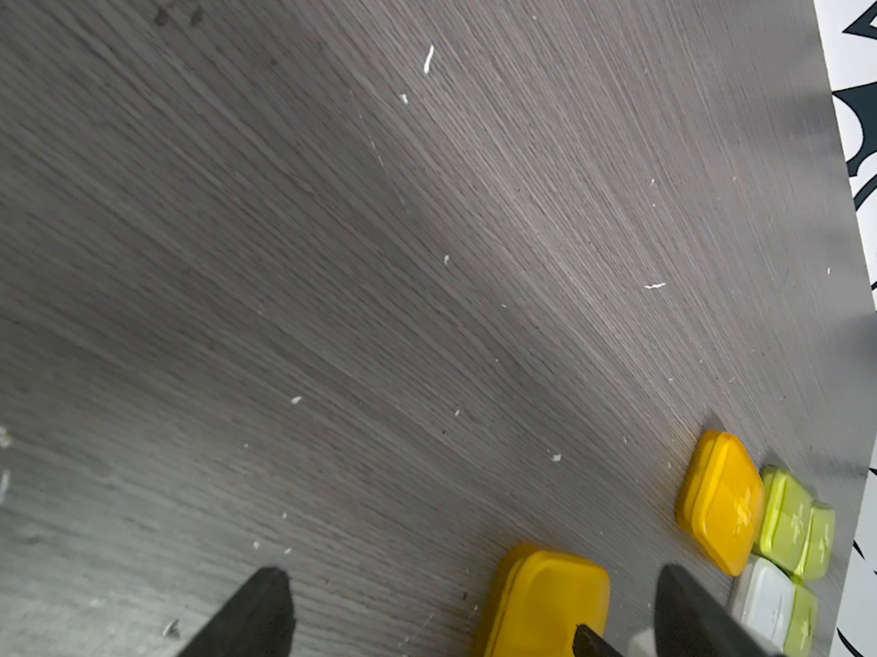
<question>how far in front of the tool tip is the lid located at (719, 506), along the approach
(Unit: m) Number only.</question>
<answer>0.187</answer>
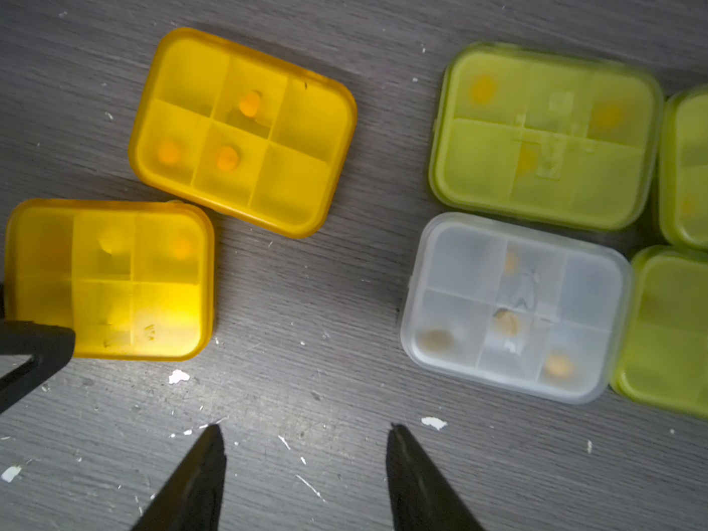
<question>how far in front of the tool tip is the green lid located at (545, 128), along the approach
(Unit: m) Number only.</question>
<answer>0.091</answer>
